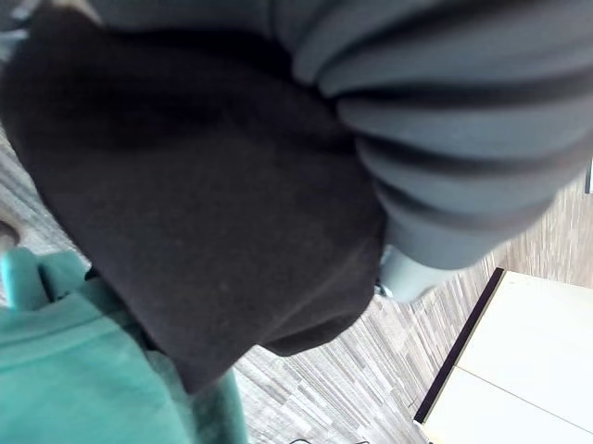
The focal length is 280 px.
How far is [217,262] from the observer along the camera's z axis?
7.6 cm

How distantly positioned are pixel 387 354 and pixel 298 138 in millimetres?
1401

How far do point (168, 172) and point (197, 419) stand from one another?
0.104 meters

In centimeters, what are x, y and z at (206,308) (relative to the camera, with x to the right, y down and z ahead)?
(-2.7, 2.2, 7.9)

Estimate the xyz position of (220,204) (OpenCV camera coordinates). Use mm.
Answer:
(-21, -7, 70)

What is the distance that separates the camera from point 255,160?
0.068 m

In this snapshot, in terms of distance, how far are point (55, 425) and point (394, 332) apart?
1.357 m

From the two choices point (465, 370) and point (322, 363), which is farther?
point (465, 370)

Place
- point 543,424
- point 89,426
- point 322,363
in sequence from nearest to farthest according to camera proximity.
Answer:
point 89,426, point 322,363, point 543,424

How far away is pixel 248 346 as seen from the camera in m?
0.087

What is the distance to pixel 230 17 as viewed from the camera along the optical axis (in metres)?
0.057

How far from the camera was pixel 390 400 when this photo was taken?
54.41 inches

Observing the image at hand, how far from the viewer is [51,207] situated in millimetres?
71

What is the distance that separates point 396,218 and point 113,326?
0.094 meters

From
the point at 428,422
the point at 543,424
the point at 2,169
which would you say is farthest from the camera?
the point at 428,422

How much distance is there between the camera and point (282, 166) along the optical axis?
0.227 feet

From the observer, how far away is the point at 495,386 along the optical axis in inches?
54.30

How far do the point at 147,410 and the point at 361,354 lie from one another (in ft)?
3.877

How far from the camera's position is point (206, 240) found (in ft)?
0.239

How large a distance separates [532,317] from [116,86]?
1.996 meters

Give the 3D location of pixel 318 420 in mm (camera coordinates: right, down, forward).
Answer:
(57, 707, 1045)

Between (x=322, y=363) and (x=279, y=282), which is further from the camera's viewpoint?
(x=322, y=363)
